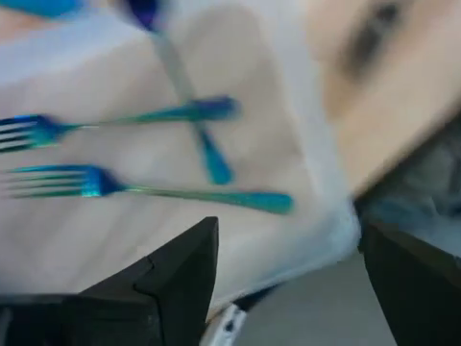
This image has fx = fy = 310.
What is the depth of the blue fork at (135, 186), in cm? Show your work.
True span ≈ 21.9 cm
Opposite edges: (6, 178), (289, 196)
Span in the image = sqrt((289 - 6)^2 + (196 - 178)^2) = 284 px
Distance = focal length * true span / span in the image = 310 * 21.9 / 284 = 23.9 cm
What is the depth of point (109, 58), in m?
0.22
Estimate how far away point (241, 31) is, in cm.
22.2
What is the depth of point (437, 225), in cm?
29.7
